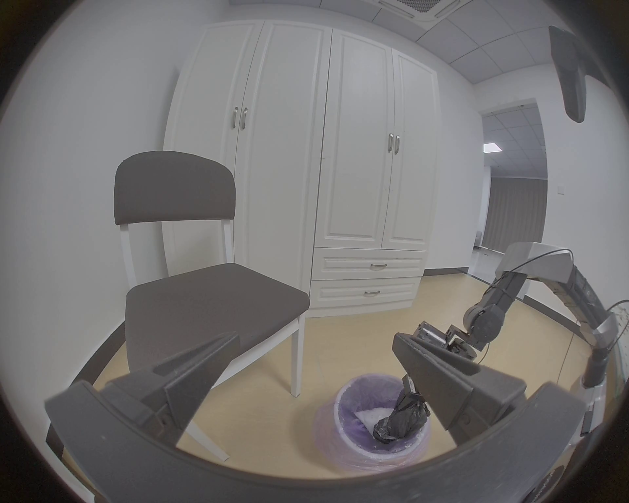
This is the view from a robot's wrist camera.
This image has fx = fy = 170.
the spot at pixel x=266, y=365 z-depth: 638 mm
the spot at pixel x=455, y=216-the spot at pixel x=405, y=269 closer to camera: The spot at pixel x=405, y=269
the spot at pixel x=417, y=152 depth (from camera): 825 mm
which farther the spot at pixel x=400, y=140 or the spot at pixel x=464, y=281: The spot at pixel x=464, y=281
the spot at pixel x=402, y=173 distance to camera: 847 mm
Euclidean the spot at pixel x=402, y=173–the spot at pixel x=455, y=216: 1474 mm
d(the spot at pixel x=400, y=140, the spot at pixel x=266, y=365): 1328 mm
